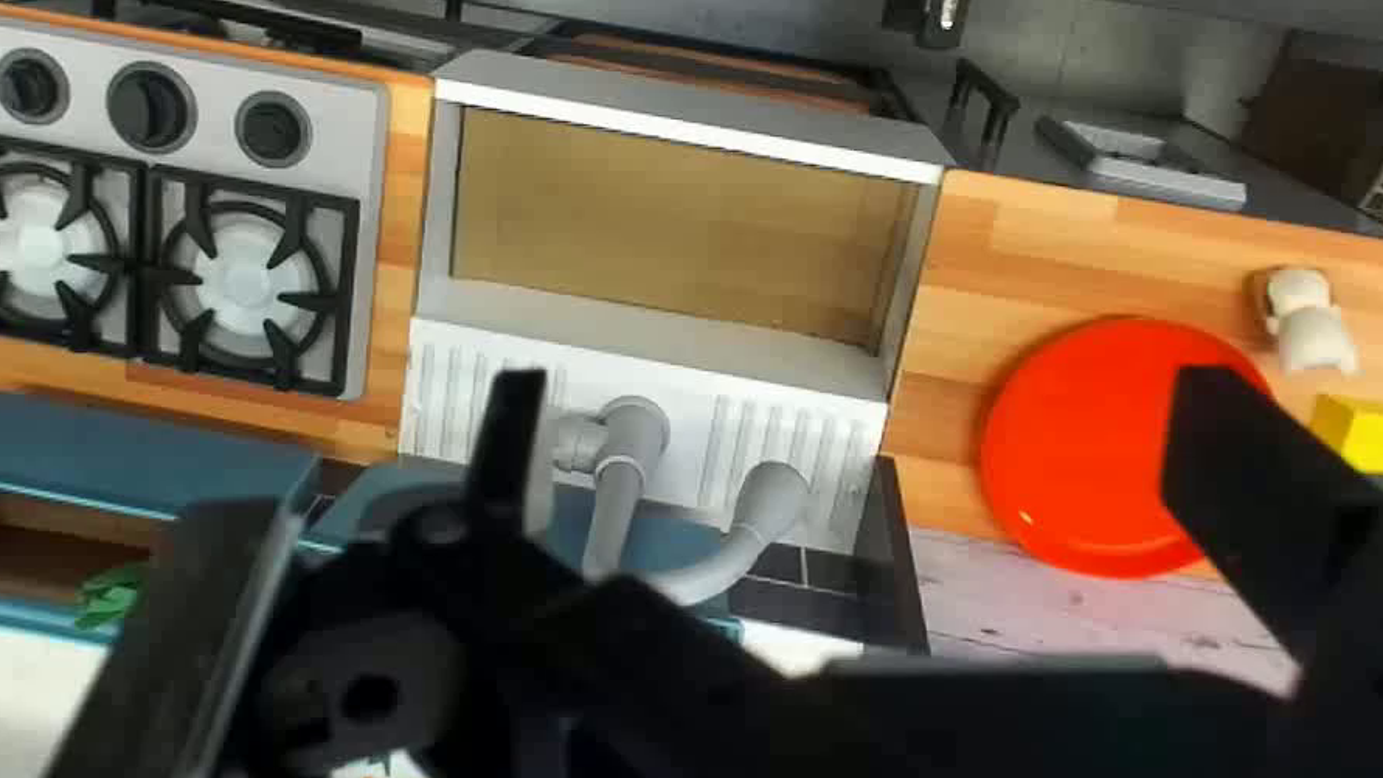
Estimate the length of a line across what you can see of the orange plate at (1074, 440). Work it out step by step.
Actual span: about 18.0 cm
Edges: (1062, 567), (1162, 322)
Apparent span = sqrt((1162 - 1062)^2 + (567 - 322)^2) = 265 px
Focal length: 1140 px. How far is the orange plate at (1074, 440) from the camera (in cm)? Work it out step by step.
Distance from the camera = focal length * actual span / apparent span = 1140 * 18.0 / 265 = 77.4 cm
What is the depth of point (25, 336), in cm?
80.0
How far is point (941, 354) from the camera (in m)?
0.74
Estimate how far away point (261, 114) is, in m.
0.74
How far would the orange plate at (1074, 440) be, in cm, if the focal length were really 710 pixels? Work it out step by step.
Distance from the camera = focal length * actual span / apparent span = 710 * 18.0 / 265 = 48.2 cm
